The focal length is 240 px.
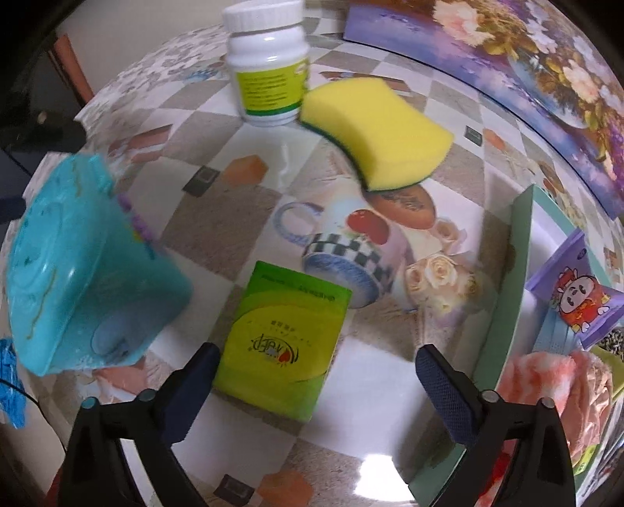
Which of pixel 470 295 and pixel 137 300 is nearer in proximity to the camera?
pixel 137 300

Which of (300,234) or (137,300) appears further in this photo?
(300,234)

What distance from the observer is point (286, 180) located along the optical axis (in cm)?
14.4

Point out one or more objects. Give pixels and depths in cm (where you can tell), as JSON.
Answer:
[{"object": "white bottle", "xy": [269, 64]}, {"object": "flat green packet", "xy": [283, 341], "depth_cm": 9.7}]

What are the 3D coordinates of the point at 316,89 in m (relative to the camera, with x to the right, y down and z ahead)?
(0.000, -0.131, 0.132)

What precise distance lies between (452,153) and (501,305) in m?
0.128

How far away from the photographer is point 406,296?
12.6 centimetres

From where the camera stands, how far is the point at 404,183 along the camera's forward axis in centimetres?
13.4

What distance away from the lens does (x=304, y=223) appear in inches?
5.35

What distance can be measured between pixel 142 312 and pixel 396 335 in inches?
4.96

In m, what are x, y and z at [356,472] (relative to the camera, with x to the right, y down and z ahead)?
(0.023, 0.111, 0.099)

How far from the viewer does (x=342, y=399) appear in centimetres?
11.1

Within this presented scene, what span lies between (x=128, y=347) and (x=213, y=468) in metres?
0.084

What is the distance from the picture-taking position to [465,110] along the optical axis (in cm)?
17.8

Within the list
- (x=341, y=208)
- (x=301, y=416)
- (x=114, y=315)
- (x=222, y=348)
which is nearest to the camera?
(x=114, y=315)

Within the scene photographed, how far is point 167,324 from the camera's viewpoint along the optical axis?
11.6cm

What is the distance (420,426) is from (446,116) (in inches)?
10.21

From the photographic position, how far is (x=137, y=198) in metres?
0.141
